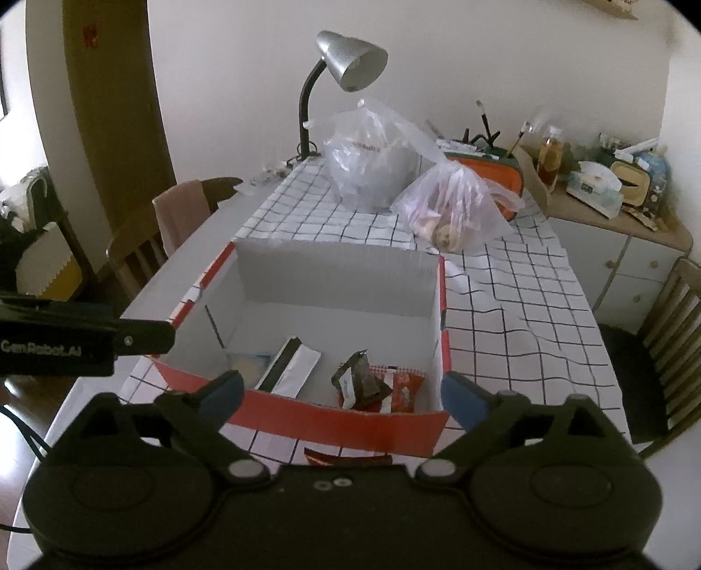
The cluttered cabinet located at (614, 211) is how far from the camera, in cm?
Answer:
64 cm
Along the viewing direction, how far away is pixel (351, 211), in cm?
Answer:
69 cm
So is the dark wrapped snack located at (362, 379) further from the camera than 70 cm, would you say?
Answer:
no
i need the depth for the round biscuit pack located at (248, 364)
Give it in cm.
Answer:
38 cm
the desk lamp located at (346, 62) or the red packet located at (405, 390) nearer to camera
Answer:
the red packet
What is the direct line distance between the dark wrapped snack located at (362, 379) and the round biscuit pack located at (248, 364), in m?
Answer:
0.15 m
